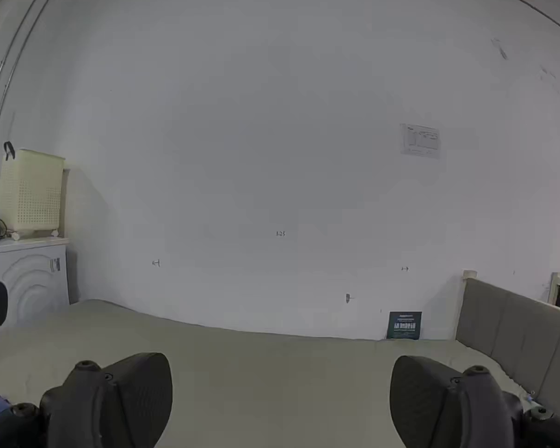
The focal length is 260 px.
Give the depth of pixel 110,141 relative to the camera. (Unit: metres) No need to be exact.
It's about 1.31 m away.
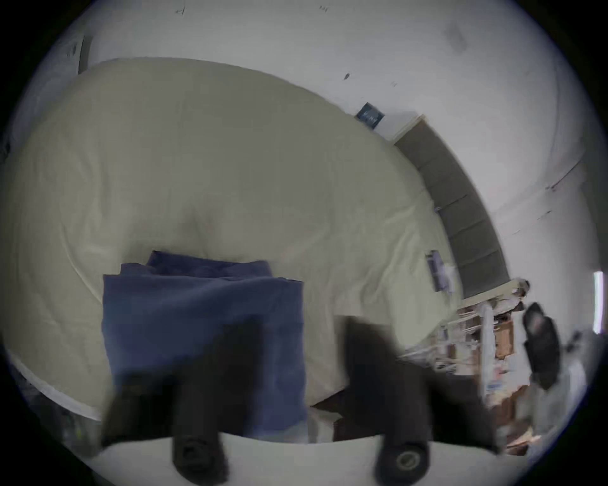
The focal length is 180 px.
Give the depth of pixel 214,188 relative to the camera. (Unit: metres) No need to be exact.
It's about 0.23 m away.
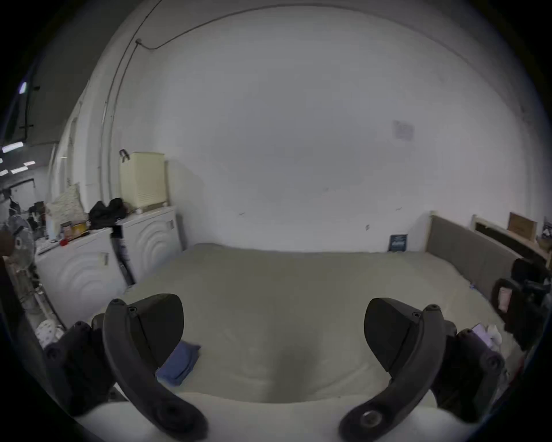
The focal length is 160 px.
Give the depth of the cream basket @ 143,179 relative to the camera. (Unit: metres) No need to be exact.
It's about 0.99 m away.
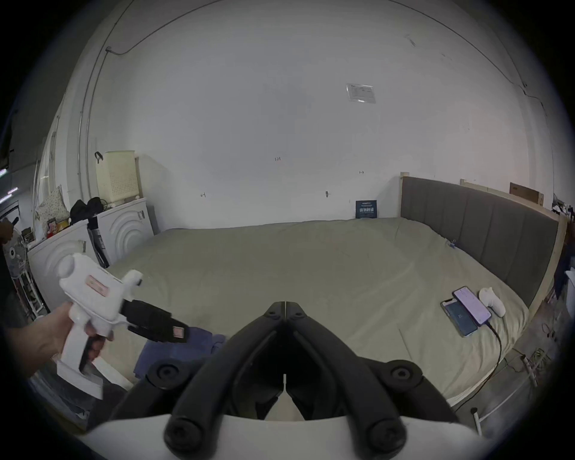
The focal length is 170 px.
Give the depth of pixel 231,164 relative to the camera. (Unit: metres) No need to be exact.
It's about 1.18 m away.
